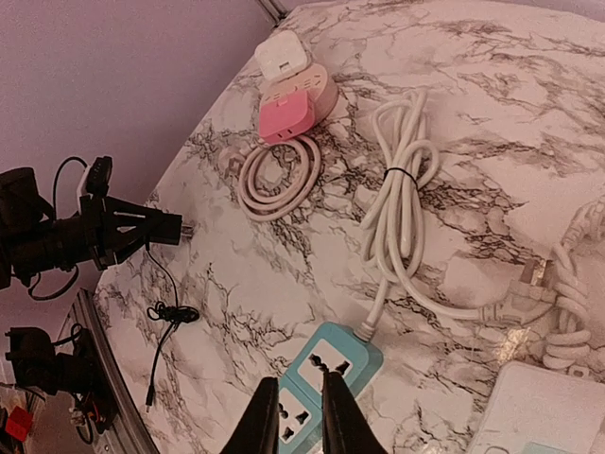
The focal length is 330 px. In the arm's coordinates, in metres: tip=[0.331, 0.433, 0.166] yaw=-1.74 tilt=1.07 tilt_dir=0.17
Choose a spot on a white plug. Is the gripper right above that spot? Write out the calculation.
White plug: at (282, 57)
Going straight down, the gripper lands at: (409, 385)
Gap right in the image ≈ -0.074 m
Gap up in the image ≈ 0.373 m
Image right, in the arm's axes = (cos(yaw), sin(yaw)) = (cos(-1.74), sin(-1.74)) = (-0.168, -0.986)
Image up, in the arm's axes = (-sin(yaw), cos(yaw)) = (0.986, -0.168)
Move = gap right * image right + gap up * image up = -0.074 * (-0.168, -0.986) + 0.373 * (0.986, -0.168) = (0.380, 0.010) m
Target = tip + move = (0.331, 0.433) + (0.380, 0.010) = (0.711, 0.443) m
Distance to move = sqrt(0.380^2 + 0.010^2) = 0.380 m
Lined up (within 0.02 m)? 0.380 >= 0.02, so no
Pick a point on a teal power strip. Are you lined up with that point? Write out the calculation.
Teal power strip: at (335, 349)
Going straight down, the gripper lands at: (409, 385)
Gap right in the image ≈ -0.045 m
Gap up in the image ≈ 0.031 m
Image right, in the arm's axes = (cos(yaw), sin(yaw)) = (cos(-1.74), sin(-1.74)) = (-0.168, -0.986)
Image up, in the arm's axes = (-sin(yaw), cos(yaw)) = (0.986, -0.168)
Move = gap right * image right + gap up * image up = -0.045 * (-0.168, -0.986) + 0.031 * (0.986, -0.168) = (0.038, 0.039) m
Target = tip + move = (0.331, 0.433) + (0.038, 0.039) = (0.369, 0.472) m
Distance to move = sqrt(0.038^2 + 0.039^2) = 0.054 m
Lined up (within 0.02 m)? 0.054 >= 0.02, so no
